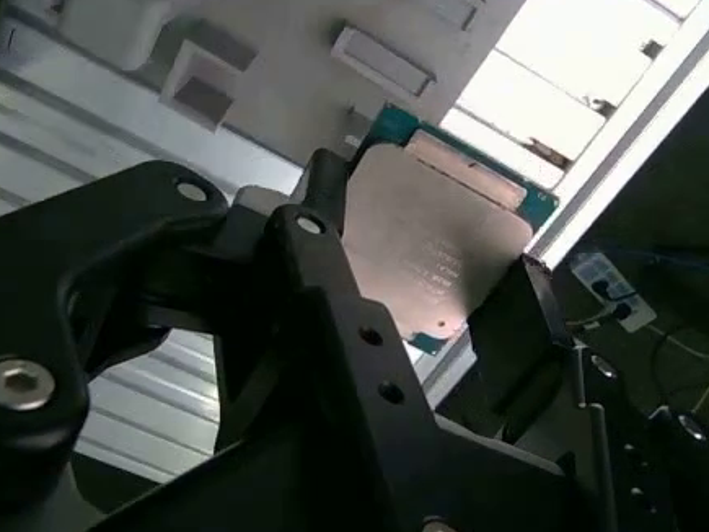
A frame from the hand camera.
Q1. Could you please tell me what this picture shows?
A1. It shows a black robotic gripper holding a computer processor with a metal lid and green edges, above a pale surface and a ridged metallic surface.

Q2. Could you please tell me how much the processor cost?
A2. Sorry, the photo can't tell me that.

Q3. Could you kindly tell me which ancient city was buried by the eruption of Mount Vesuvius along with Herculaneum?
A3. Pompeii.

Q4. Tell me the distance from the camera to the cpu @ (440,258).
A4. 15.0 cm.

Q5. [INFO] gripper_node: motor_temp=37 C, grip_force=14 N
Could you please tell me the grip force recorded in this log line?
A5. The recorded grip force is 14 N.

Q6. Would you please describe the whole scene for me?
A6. Black gripper fingers with visible screws and holes fill much of the foreground, with a metal-topped chip on a green board between them. Behind them are a light grey surface with some raised or recessed rectangular shapes, a ridged silvery surface and a bright white area at the upper right. The right side is dark, with what looks like a white power strip and some cables.

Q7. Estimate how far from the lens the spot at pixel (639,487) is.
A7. 8.7 cm.

